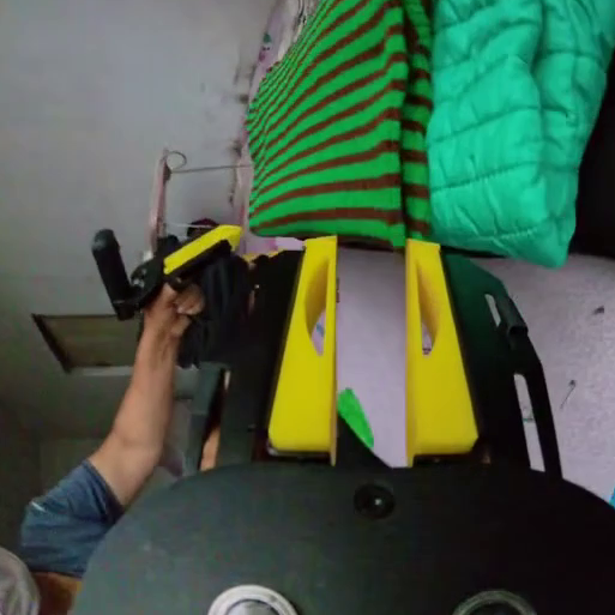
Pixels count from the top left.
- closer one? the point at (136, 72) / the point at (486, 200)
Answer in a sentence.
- Measured from the camera, the closer of the point at (136, 72) and the point at (486, 200) is the point at (486, 200).
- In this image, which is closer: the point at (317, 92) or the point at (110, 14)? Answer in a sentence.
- Between the point at (317, 92) and the point at (110, 14), the lens is nearest to the point at (317, 92).
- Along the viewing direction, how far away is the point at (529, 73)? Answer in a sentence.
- The camera is separated from the point at (529, 73) by 4.1 in.
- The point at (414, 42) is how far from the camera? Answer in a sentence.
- Along the camera's viewing axis, the point at (414, 42) is 5.7 in out.
